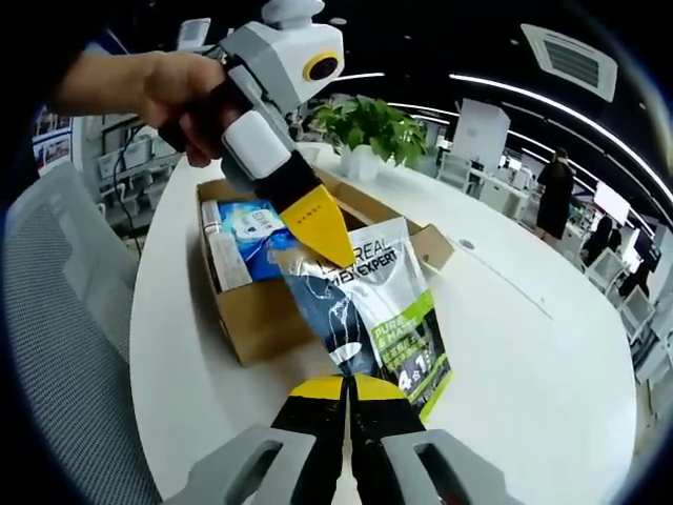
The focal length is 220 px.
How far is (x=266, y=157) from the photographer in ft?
0.287

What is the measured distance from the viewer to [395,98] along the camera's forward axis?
476.0cm

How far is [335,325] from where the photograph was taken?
0.114 metres

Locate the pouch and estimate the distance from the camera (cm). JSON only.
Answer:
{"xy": [369, 305], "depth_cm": 12.9}

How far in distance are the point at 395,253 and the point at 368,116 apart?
1.955 ft

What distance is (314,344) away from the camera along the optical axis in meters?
0.204

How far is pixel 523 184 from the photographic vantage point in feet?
11.864

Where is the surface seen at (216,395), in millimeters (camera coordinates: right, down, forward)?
(-108, 104, 141)

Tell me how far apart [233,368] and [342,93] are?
7.192 meters

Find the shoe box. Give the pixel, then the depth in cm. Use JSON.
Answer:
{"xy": [263, 310], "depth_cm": 14.5}

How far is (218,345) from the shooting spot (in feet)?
0.589

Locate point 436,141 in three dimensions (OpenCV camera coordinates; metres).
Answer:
(2.482, -3.493, 4.973)

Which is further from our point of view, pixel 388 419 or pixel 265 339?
pixel 265 339

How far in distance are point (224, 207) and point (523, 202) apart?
328.4 centimetres

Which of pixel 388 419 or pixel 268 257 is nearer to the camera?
pixel 388 419

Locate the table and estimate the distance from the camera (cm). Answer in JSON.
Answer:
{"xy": [526, 358], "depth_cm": 20.6}

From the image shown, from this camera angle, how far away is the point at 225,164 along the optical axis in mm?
101

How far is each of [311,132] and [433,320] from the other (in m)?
6.303

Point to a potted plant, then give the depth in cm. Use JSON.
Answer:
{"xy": [369, 133], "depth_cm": 57.5}

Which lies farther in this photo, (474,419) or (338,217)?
(474,419)

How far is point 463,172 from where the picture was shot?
8.752 feet
